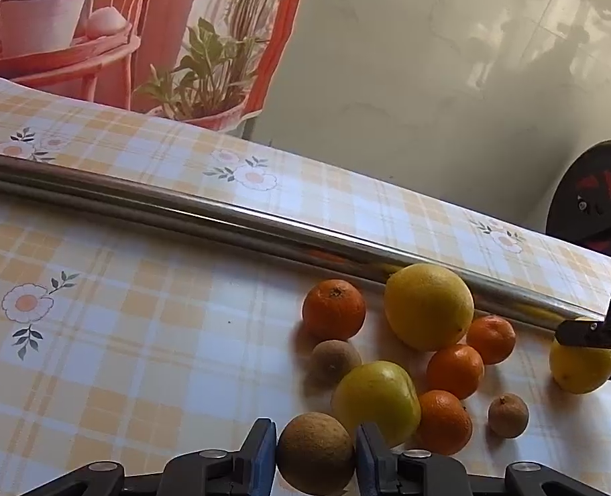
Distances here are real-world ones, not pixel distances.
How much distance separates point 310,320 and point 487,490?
217 mm

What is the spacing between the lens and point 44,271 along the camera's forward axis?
0.923ft

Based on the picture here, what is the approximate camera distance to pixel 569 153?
4.914ft

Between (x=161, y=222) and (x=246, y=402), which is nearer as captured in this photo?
(x=246, y=402)

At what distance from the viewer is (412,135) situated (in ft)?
4.850

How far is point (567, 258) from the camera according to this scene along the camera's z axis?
1.748 ft

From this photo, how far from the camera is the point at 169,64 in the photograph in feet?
2.889

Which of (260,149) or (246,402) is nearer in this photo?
(246,402)

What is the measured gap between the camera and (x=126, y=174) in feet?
1.262

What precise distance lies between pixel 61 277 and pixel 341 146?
1.277 metres

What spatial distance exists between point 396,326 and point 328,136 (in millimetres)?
1217

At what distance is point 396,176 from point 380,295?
124.9 centimetres

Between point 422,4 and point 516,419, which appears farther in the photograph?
point 422,4

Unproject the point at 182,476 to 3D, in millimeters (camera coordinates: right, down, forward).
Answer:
(-24, 43, 87)

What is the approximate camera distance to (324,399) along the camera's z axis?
273 mm

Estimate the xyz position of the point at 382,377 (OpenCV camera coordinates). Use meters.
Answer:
(0.038, 0.063, 0.241)

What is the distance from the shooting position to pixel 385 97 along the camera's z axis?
1.403 metres
